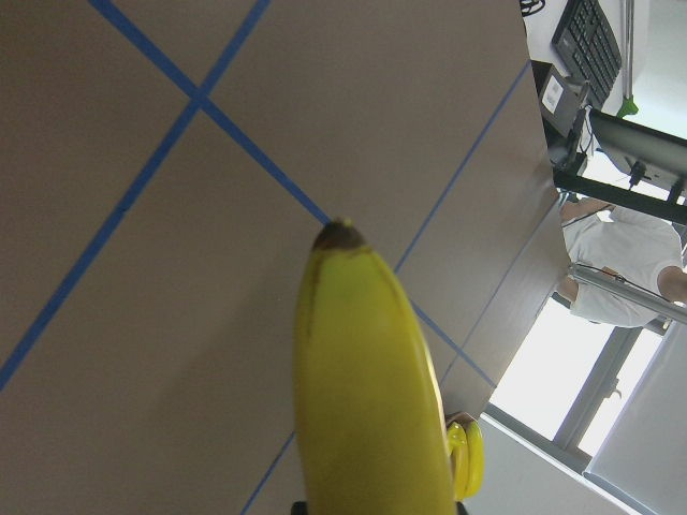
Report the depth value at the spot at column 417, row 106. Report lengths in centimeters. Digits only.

58.5

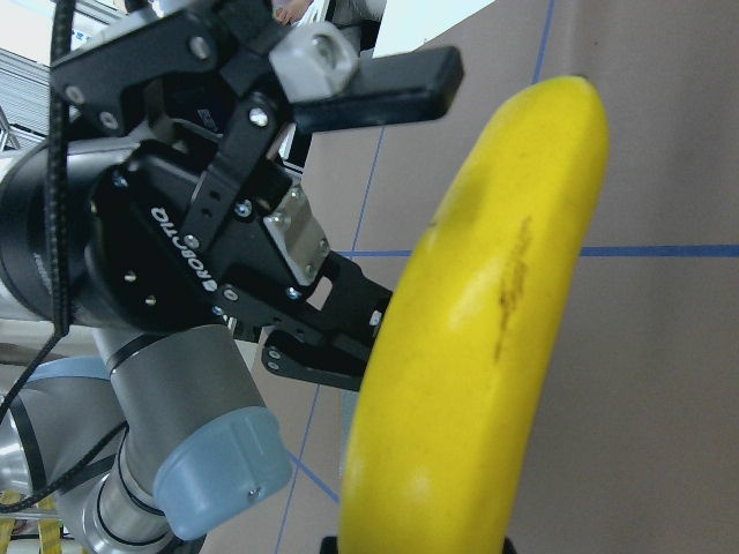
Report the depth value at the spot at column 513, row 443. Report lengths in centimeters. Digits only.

12.3

